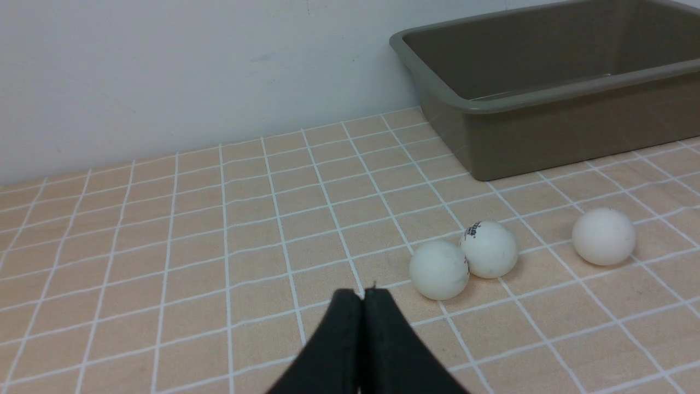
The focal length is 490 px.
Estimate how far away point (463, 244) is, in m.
0.337
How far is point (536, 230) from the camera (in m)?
0.386
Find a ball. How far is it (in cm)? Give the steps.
Pixel: (438, 268)
Endpoints: (430, 242), (447, 299)
Size in pixels = sqrt((447 - 430)^2 + (299 - 242)^2) = 59 px
Actual size ≈ 3.8 cm
Depth = focal length * actual size / size in pixels = 490 * 3.8 / 59 = 31.6 cm
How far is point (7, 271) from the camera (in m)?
0.410
